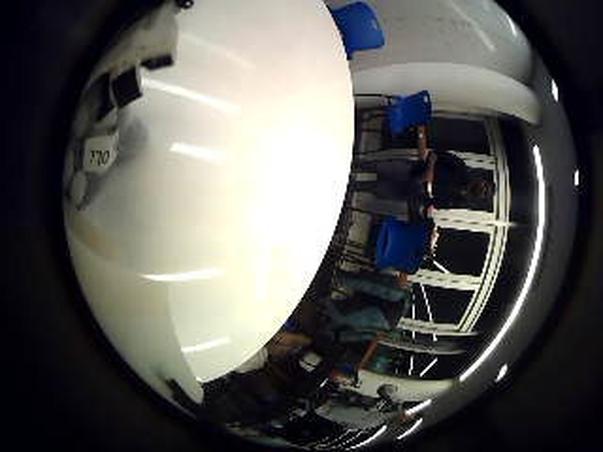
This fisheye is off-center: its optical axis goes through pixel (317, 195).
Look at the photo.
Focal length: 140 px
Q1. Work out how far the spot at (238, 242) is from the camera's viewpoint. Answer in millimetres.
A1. 157 mm

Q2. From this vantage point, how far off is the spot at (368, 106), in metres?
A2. 1.807 m

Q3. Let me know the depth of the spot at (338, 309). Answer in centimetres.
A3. 97.7 cm

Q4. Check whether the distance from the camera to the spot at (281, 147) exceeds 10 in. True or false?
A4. false

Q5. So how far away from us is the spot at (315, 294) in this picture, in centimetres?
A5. 167.6 cm

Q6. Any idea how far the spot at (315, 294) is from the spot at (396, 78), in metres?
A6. 3.180 m

